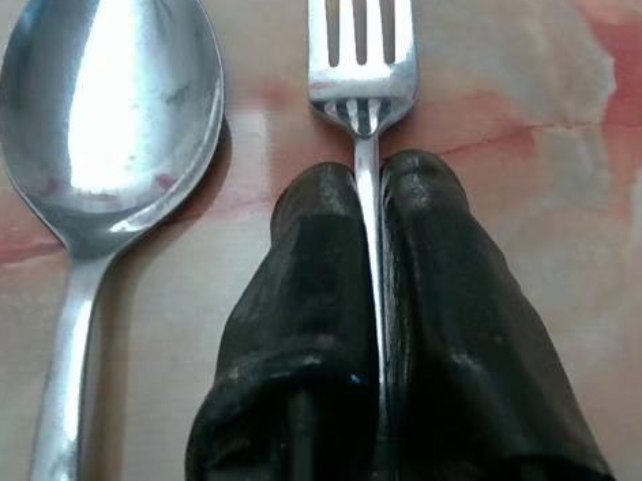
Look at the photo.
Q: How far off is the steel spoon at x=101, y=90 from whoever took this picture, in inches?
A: 4.1
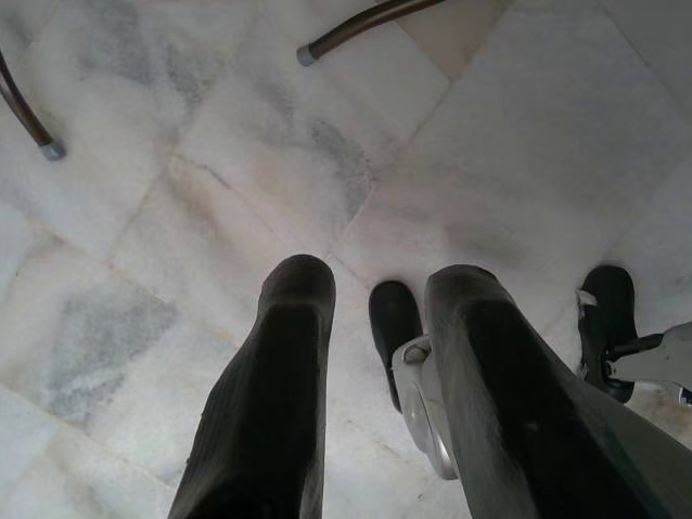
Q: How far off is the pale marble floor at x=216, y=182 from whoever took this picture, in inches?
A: 25.2
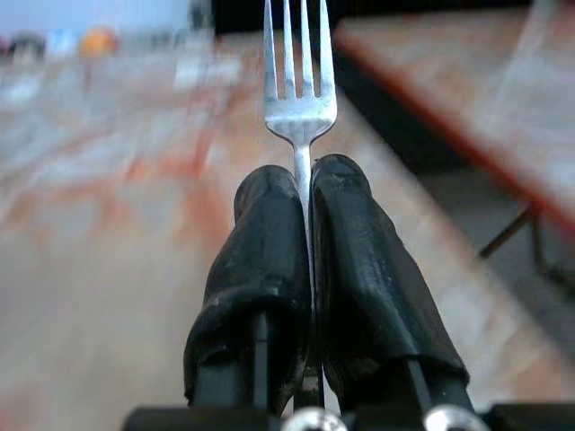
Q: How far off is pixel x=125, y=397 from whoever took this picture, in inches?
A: 6.1
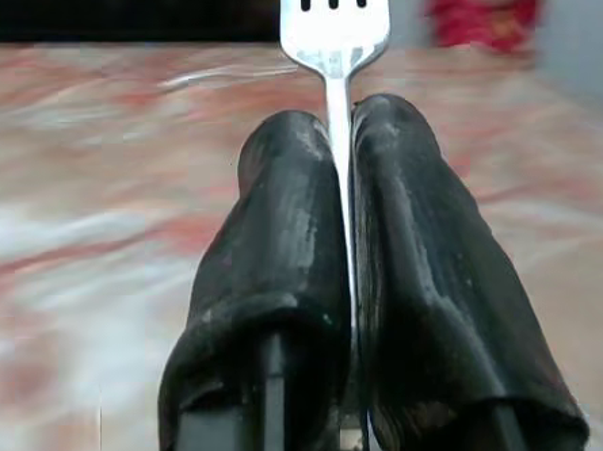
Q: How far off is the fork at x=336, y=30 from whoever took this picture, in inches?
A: 4.2
